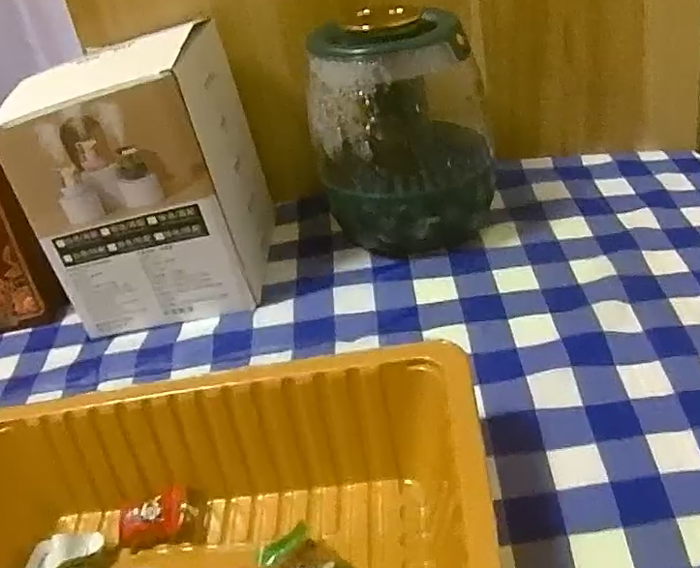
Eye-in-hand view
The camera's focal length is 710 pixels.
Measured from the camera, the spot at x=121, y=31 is 0.523 m away.
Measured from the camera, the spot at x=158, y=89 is 0.410 m away.
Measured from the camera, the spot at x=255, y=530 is 0.345 m away.
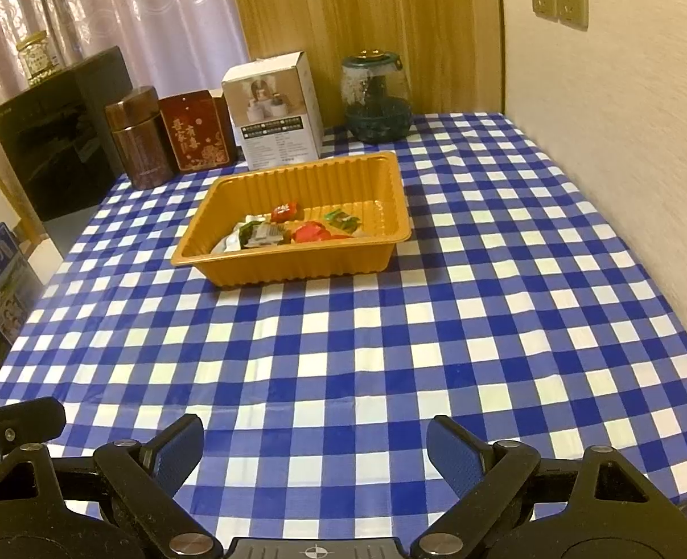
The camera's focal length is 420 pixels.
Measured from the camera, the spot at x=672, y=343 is 0.349 m away.
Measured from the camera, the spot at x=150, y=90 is 0.699 m away.
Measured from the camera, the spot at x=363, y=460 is 0.321 m away.
